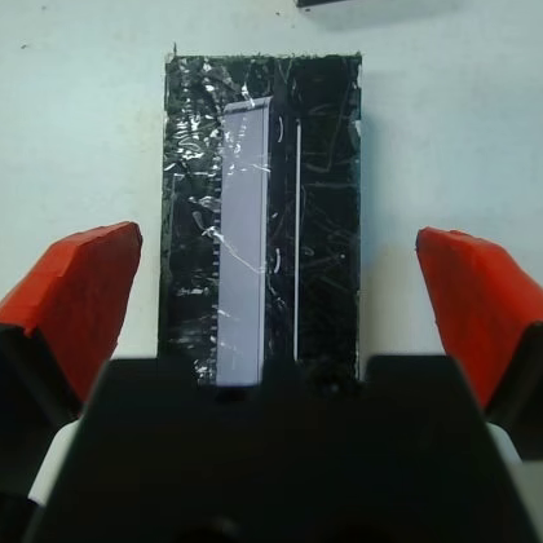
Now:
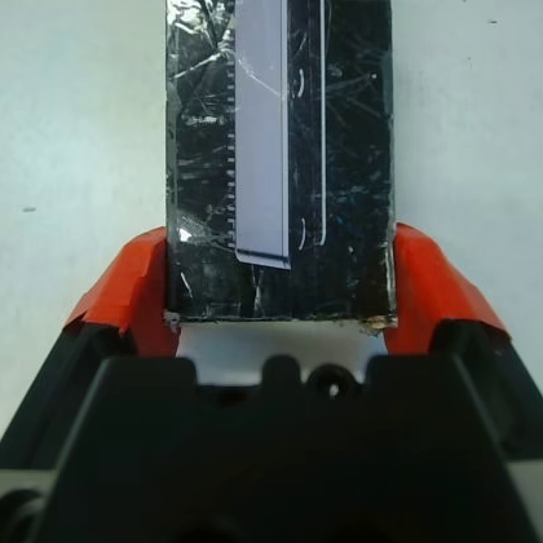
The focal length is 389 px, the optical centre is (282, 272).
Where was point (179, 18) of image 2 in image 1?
moved
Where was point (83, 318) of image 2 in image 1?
on the gripper
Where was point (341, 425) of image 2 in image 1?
on the gripper
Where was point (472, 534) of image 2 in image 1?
on the gripper
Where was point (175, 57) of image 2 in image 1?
moved
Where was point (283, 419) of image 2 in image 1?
on the gripper
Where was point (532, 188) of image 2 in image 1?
out of view
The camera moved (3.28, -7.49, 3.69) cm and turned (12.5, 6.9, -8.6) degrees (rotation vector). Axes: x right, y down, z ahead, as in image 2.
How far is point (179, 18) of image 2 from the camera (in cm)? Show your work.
Same point in image 1: it moved, so can't triangulate
Estimated depth ≈ 10.7 cm
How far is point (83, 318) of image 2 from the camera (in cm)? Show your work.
Same point in image 1: it moves with the camera, so can't triangulate
Estimated depth ≈ 8.1 cm
